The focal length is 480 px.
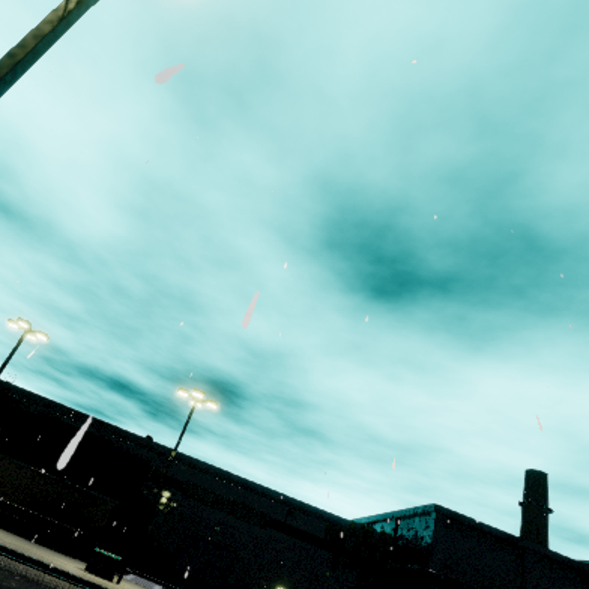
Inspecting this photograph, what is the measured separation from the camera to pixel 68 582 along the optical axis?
1790 centimetres

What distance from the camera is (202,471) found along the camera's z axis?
47.7 meters

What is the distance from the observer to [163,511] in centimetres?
4511

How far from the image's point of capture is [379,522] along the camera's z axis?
213 ft

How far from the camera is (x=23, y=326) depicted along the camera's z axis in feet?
86.4

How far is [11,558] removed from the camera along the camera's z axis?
699 inches

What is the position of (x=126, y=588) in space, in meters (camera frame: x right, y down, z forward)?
(-8.10, 13.99, 22.26)

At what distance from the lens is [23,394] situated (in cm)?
4674

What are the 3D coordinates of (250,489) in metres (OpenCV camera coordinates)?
(-4.79, 19.63, 48.12)

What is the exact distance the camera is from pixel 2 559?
660 inches

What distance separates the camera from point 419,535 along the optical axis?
178 feet
